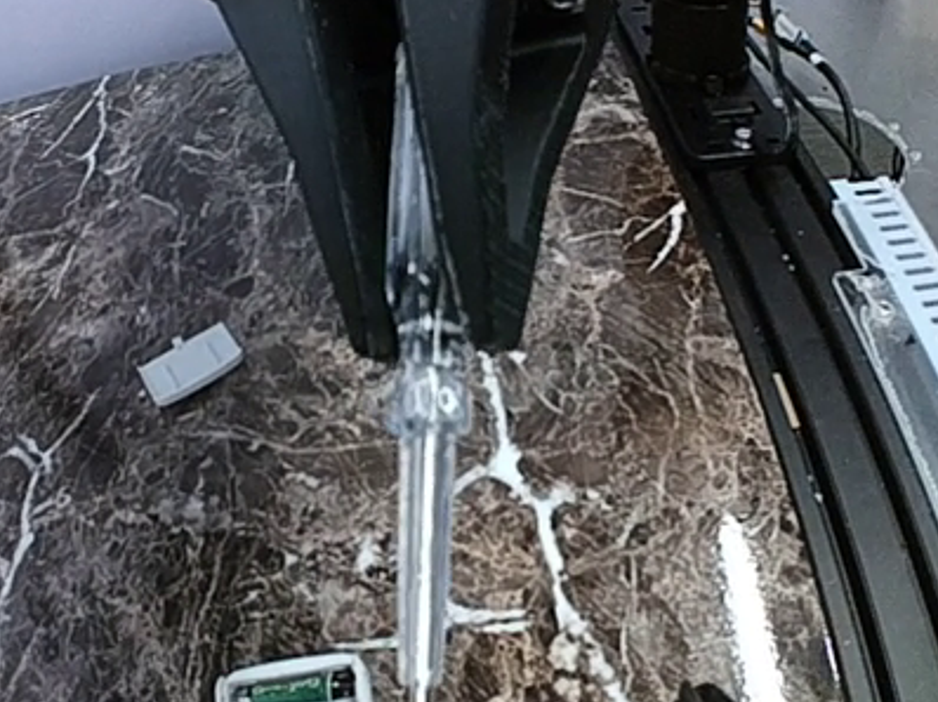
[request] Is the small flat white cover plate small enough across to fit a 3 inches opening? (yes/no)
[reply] yes
